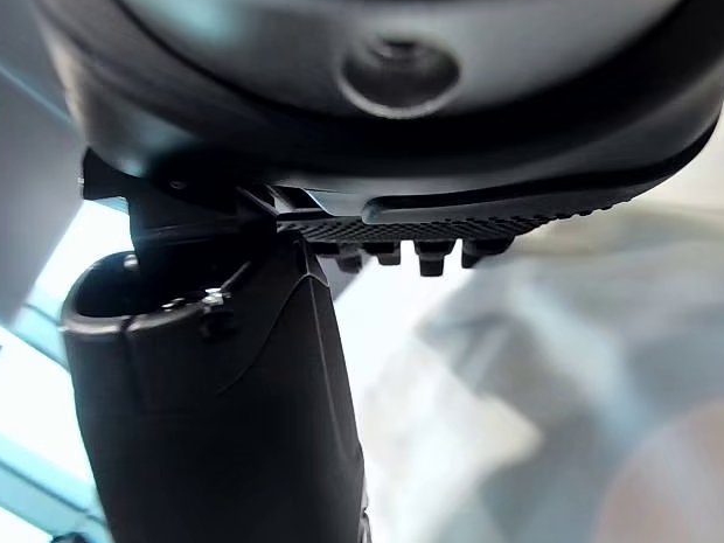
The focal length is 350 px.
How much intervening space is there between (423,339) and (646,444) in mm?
180

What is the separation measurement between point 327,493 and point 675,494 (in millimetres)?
114

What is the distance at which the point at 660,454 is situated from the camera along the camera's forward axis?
0.115 meters

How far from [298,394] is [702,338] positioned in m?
0.152

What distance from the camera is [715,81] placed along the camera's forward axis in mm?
46

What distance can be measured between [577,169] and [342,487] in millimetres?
75

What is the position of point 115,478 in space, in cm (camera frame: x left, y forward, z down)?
(3.6, 5.1, 3.0)

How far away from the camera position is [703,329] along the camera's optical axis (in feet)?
0.416

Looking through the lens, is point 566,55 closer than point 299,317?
Yes

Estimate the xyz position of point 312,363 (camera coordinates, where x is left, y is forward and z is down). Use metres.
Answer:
(0.009, 0.065, 0.017)

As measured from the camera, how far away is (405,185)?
0.059 m

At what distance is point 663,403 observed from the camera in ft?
0.406

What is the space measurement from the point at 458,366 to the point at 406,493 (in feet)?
0.272

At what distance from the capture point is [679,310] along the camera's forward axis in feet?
0.454

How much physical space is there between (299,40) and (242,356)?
0.142 feet

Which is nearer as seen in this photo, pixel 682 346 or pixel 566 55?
pixel 566 55

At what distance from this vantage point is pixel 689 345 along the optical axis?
128 millimetres

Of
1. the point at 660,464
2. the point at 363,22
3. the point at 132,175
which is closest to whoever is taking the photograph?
the point at 363,22

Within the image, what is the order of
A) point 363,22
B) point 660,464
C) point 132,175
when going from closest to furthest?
1. point 363,22
2. point 132,175
3. point 660,464

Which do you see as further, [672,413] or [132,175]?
[672,413]

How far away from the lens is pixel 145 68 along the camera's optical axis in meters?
0.045

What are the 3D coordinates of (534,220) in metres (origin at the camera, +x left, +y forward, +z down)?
(-0.040, 0.080, -0.012)

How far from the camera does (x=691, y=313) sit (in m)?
0.134
